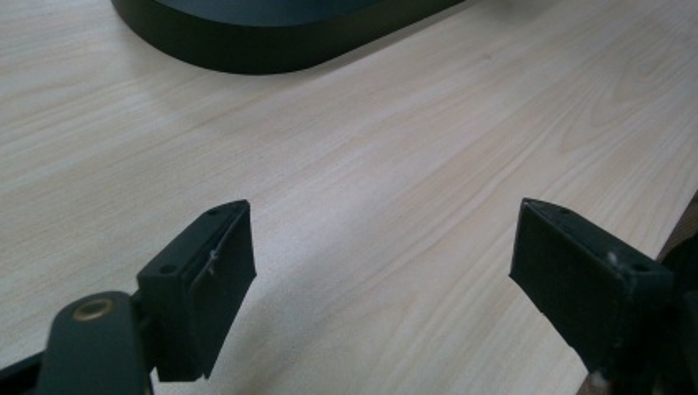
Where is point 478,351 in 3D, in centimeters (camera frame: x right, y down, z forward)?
(5.1, 6.1, 13.9)

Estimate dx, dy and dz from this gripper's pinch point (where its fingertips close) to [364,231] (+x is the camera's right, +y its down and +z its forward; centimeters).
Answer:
(-0.3, 0.8, 4.3)

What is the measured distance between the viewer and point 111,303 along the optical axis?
0.063 meters

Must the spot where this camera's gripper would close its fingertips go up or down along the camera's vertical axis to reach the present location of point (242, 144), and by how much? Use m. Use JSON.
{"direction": "up", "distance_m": 0.031}

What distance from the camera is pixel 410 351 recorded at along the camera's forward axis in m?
0.134

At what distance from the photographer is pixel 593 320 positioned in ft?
0.229

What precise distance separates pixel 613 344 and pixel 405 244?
0.094 metres

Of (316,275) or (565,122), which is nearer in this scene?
(316,275)

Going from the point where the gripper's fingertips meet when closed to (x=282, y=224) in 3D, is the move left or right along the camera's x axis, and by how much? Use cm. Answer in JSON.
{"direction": "left", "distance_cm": 3.8}

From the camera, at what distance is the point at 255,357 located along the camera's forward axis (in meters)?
0.123

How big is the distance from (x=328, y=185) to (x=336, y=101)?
0.174 ft

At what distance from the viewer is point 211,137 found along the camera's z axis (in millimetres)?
163

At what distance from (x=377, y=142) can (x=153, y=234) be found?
109 mm

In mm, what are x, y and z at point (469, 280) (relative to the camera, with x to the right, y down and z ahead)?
(53, 36, 154)

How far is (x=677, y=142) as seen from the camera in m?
0.237

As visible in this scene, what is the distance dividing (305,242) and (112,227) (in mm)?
73

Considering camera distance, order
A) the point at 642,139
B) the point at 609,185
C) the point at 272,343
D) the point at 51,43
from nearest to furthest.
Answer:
the point at 272,343 → the point at 51,43 → the point at 609,185 → the point at 642,139

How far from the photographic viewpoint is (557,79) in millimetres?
243

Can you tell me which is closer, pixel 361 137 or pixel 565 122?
pixel 361 137

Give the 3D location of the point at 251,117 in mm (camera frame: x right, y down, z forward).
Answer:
(-47, -39, 173)

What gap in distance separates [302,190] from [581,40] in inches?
10.46

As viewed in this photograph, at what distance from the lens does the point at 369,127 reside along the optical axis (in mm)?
186

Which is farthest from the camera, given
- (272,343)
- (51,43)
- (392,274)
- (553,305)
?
(51,43)

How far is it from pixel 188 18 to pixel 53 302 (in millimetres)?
125

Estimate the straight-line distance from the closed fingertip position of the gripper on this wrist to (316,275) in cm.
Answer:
4.4

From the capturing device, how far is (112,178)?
14.4 centimetres

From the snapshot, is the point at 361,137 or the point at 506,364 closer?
the point at 506,364
